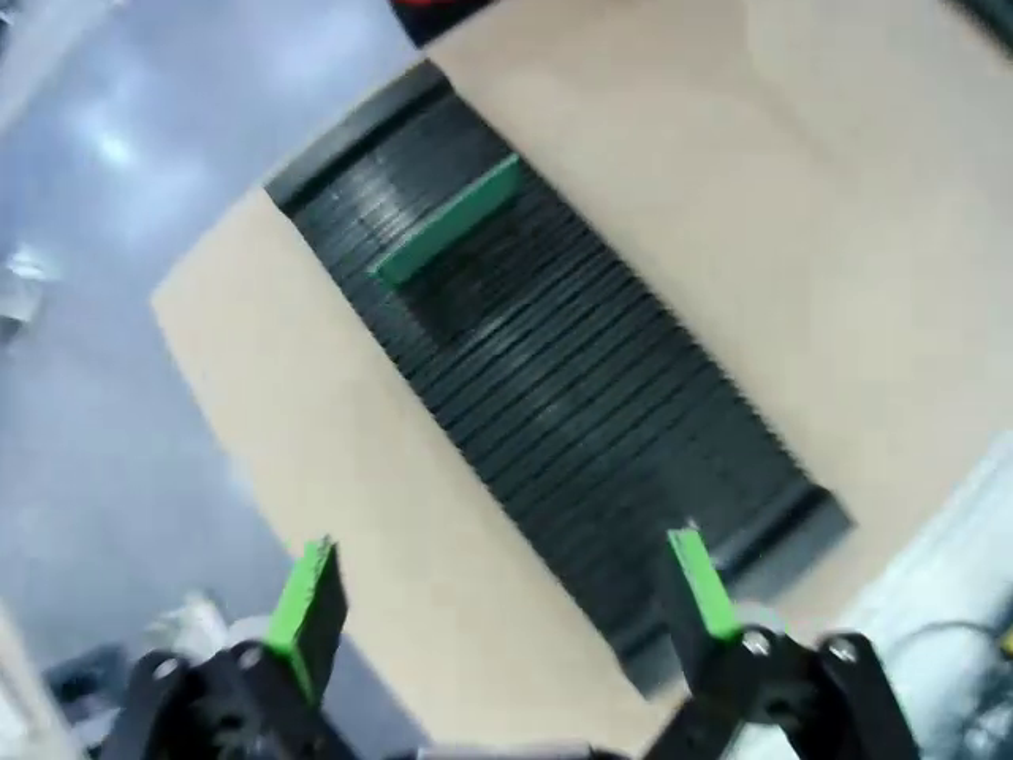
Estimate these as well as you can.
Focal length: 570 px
<question>Is the rack @ (602, 429) too wide to go between the gripper's fingers at their full opening of 40 cm? Answer yes or no.</question>
<answer>No.</answer>
<question>Which horizontal direction does the rack @ (602, 429) take toward the PCB in this image, right or left?</question>
<answer>left</answer>
<question>Which way does the PCB have to go in the picture to reach the rack @ (602, 429)? Up or down?</question>
<answer>down</answer>
